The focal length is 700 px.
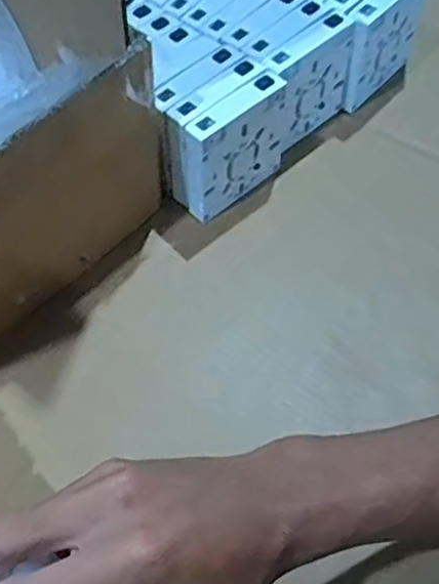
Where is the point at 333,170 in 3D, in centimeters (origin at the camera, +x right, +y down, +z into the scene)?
(9.3, -9.8, 60.1)

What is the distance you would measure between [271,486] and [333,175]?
0.358 metres

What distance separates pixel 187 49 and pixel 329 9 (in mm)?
117

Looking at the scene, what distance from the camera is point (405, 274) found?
0.559 m

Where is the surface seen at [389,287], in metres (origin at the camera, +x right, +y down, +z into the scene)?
(0.129, -0.002, 0.551)

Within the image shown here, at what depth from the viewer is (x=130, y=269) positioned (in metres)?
0.530

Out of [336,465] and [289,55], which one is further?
[289,55]

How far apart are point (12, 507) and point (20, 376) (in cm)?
9.9

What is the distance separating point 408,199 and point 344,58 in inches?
4.84

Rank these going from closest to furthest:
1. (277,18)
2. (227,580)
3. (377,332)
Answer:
(227,580) → (377,332) → (277,18)

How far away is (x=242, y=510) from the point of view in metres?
0.277

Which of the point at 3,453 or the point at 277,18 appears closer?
the point at 3,453

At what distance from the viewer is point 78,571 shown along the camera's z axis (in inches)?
9.13

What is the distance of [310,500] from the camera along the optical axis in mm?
295

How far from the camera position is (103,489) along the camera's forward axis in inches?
10.01

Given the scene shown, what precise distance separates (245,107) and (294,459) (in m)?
0.296

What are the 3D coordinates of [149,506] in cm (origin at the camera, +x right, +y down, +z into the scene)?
(-2.6, 8.1, 25.7)

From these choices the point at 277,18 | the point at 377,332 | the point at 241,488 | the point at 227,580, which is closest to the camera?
the point at 227,580

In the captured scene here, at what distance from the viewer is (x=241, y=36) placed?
0.568 metres

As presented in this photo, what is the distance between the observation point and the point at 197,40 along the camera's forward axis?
564 millimetres

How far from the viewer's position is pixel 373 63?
2.035ft

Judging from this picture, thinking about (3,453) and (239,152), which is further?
(239,152)
